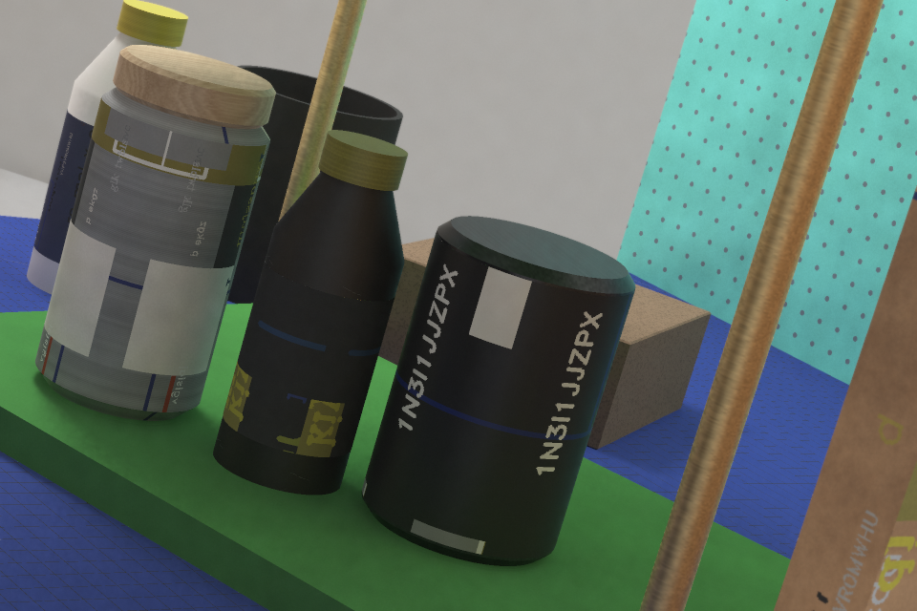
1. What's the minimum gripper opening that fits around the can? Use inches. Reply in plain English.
2.9in, roughly.
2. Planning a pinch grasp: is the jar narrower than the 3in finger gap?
yes
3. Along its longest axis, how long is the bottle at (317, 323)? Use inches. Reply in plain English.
It comes to about 5.2in.
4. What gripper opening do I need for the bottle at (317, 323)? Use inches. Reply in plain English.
About 1.9in.
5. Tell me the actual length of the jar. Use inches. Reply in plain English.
Around 5.5in, longest side.
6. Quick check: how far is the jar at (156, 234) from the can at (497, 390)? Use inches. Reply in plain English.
Roughly 5.6in.
